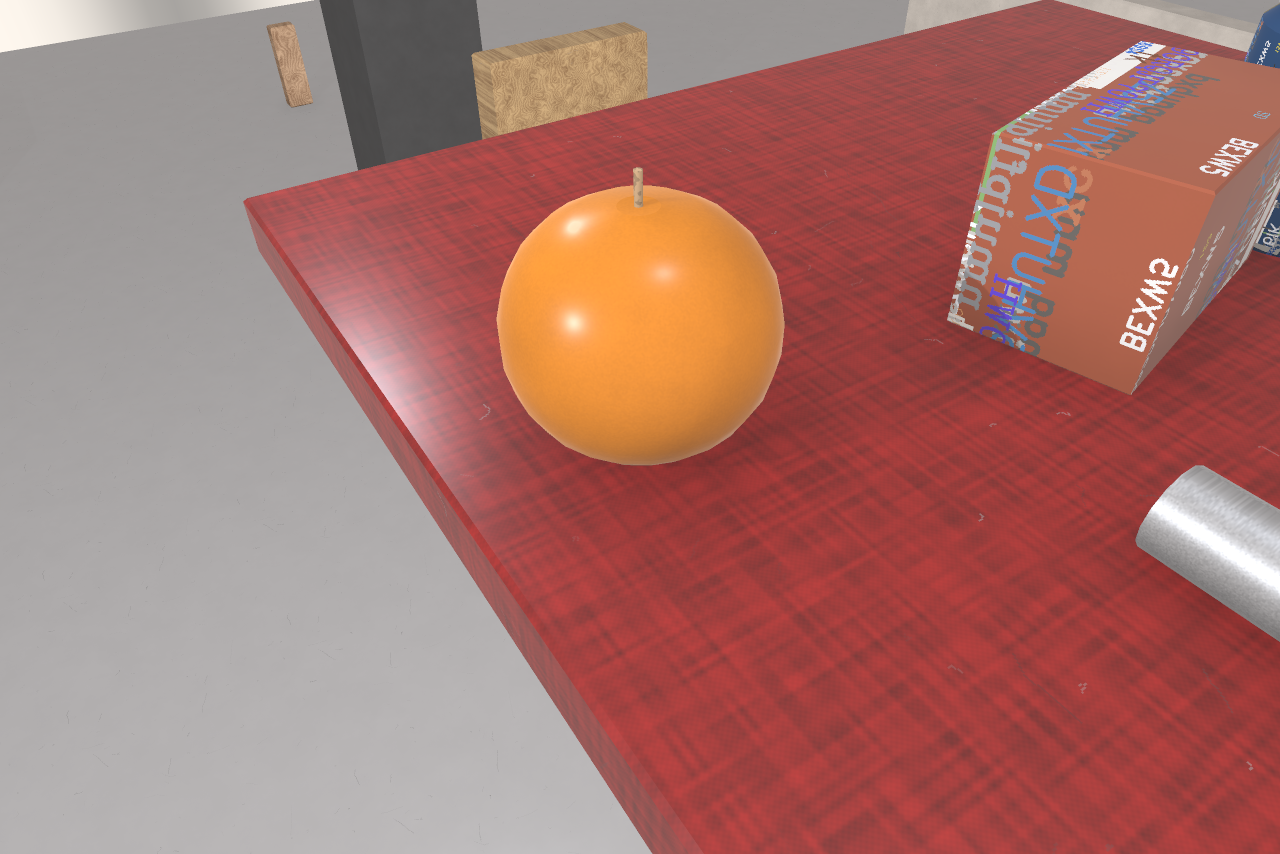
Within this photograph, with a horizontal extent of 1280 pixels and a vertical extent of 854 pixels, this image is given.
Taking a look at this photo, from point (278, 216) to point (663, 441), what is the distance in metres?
0.257

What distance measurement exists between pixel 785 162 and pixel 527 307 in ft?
0.825

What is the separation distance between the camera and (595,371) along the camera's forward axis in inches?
9.04

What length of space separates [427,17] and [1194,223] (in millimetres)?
1755

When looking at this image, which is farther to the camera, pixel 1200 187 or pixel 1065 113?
pixel 1065 113

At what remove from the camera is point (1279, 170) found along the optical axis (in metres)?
0.322

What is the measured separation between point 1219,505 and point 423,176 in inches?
14.11

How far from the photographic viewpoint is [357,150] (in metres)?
2.021

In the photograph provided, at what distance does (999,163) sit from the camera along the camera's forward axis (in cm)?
29.2

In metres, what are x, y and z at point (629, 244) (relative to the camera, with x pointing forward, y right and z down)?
(0.230, -0.003, -0.047)

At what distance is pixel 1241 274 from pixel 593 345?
285 millimetres

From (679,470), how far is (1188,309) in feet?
0.614

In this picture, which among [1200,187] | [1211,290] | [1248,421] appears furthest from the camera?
[1211,290]

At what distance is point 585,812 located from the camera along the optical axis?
1.157 m

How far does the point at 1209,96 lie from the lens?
0.308 m

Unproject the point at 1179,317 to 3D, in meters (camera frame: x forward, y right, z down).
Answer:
(0.302, 0.181, -0.037)

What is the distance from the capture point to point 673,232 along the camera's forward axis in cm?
23.4

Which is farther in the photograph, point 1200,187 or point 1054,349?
point 1054,349

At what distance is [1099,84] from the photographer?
1.045 ft

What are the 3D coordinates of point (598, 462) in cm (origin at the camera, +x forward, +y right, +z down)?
(27.8, -1.3, 1.1)

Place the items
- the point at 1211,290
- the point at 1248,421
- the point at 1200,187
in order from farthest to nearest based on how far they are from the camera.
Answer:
the point at 1211,290 > the point at 1248,421 > the point at 1200,187

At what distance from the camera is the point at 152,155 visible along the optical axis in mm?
2778
